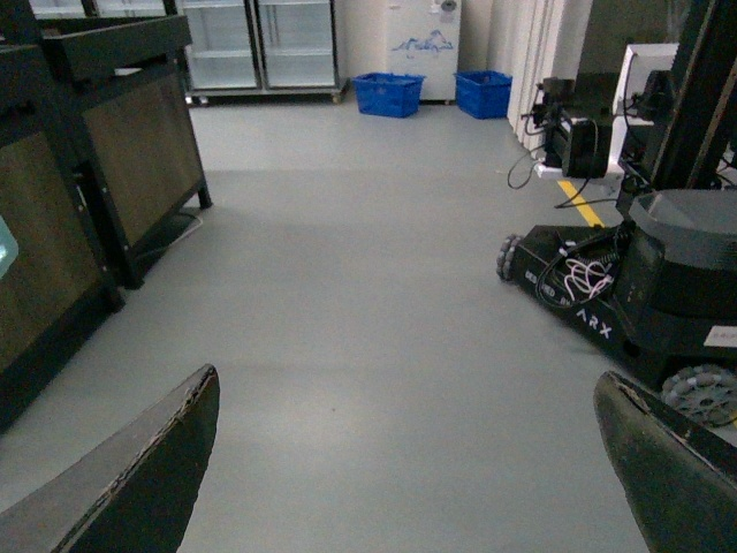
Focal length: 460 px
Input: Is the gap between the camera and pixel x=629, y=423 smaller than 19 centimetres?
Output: yes
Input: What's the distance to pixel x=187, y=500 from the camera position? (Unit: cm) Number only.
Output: 8.5
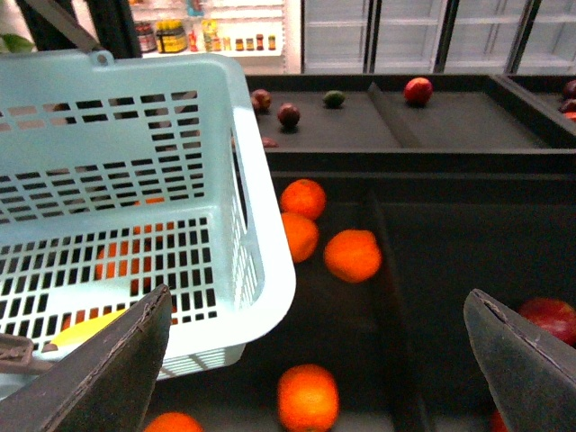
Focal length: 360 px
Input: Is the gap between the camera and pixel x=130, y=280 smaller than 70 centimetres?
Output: yes
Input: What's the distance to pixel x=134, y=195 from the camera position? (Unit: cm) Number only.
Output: 45.0
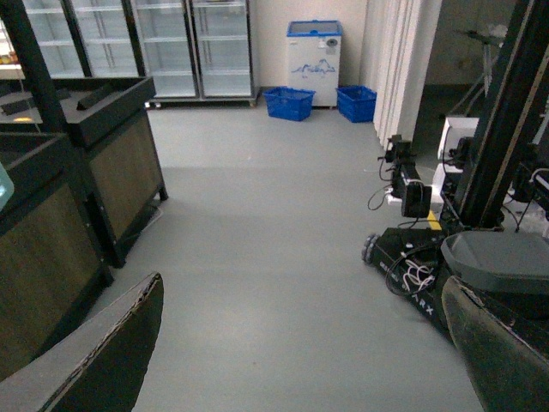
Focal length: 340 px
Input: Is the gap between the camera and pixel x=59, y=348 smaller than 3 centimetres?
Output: no
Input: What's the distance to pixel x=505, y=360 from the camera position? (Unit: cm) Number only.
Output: 7.6
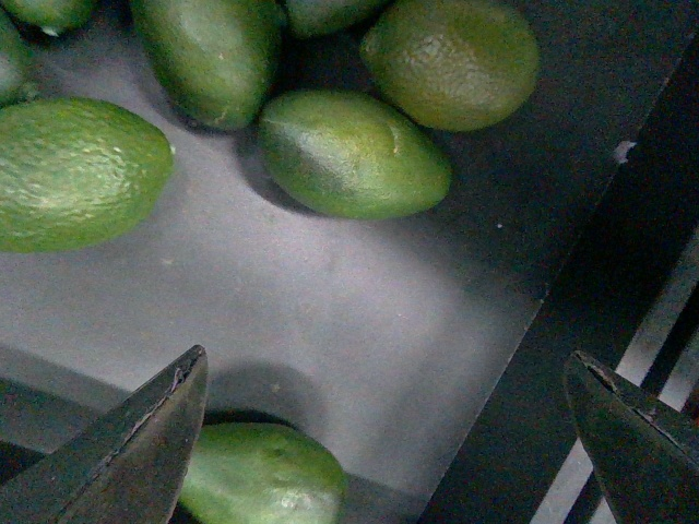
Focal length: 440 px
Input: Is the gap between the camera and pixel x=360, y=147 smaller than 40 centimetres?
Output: yes
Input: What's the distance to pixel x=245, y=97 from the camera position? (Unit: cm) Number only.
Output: 17.8
